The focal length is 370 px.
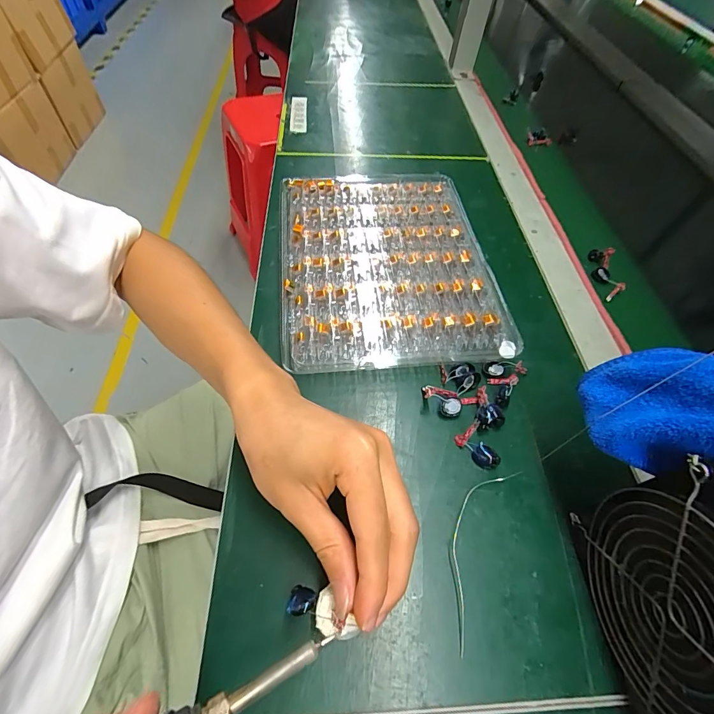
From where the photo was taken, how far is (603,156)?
0.84 meters

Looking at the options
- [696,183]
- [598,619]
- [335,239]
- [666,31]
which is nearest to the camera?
[598,619]

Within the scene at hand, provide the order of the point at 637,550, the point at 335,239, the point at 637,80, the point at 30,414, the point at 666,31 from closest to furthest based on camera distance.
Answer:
the point at 637,550 → the point at 30,414 → the point at 335,239 → the point at 637,80 → the point at 666,31

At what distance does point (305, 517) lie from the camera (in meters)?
0.20

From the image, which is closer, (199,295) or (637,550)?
(637,550)

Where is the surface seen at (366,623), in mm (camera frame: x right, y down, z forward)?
(4, 127, 177)

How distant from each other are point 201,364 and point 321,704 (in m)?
0.22

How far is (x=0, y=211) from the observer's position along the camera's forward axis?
24.3 cm

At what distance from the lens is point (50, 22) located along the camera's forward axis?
1579mm

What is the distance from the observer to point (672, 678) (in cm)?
17.8

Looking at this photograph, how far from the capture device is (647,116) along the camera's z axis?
72.7 cm

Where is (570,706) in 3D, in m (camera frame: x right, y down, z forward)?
(0.117, 0.191, 0.204)

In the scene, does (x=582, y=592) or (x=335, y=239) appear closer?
(x=582, y=592)

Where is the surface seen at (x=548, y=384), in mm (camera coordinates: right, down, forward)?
(167, 24, 325)

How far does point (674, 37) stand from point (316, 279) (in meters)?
1.38

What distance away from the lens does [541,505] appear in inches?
10.42

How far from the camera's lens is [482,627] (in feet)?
0.73

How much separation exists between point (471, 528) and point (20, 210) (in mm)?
374

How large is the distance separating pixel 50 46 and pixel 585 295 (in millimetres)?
2282

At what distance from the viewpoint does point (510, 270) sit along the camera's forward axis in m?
0.40

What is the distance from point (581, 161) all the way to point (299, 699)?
1083 mm

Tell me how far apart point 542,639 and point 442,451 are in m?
0.12

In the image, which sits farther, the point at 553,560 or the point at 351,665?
the point at 553,560
